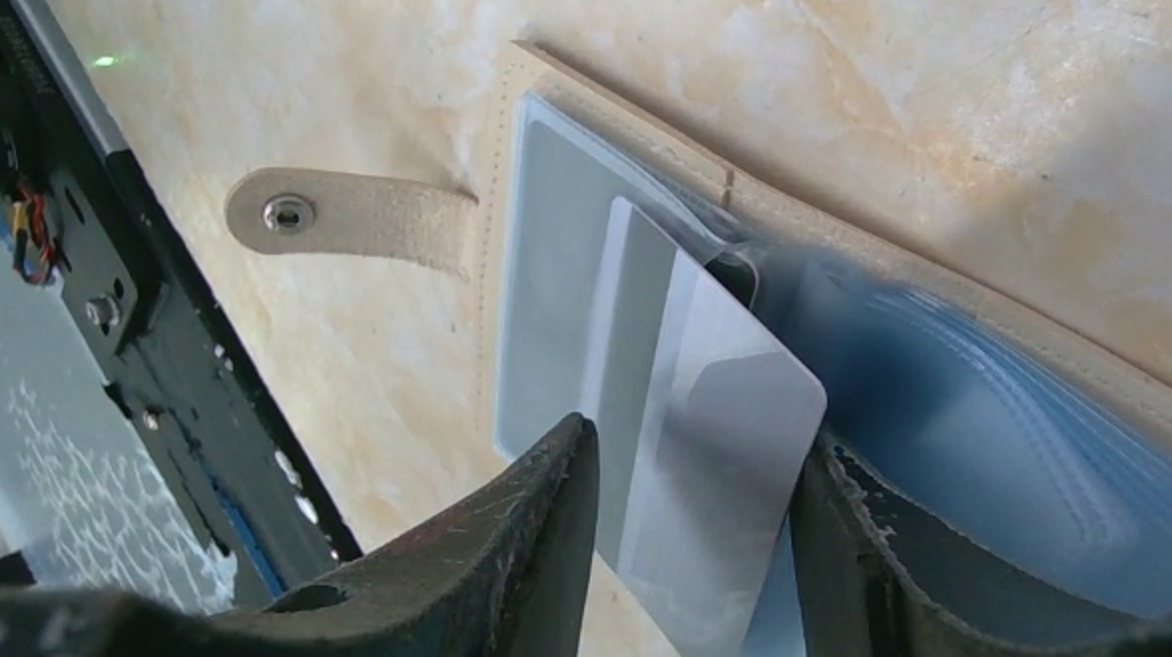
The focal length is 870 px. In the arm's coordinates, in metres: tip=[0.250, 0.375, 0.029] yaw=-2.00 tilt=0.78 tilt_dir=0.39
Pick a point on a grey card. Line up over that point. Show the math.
Grey card: pixel (716, 462)
Spot straight below the gripper: (697, 426)
Error right in the picture ≈ 0.005 m
Error up in the picture ≈ -0.006 m
Picture right, in the arm's axes = (cos(yaw), sin(yaw)) = (cos(-2.00), sin(-2.00)) = (-0.416, -0.909)
Picture up, in the arm's axes = (-sin(yaw), cos(yaw)) = (0.909, -0.416)
Move = error right · picture right + error up · picture up = 0.005 · (-0.416, -0.909) + (-0.006) · (0.909, -0.416) = (-0.008, -0.002) m
Goal = tip + move = (0.250, 0.375) + (-0.008, -0.002) = (0.242, 0.373) m
Distance to move = √((-0.008)² + (-0.002)²) = 0.008 m
Lined up already (within 0.02 m)? 0.008 < 0.02, so yes
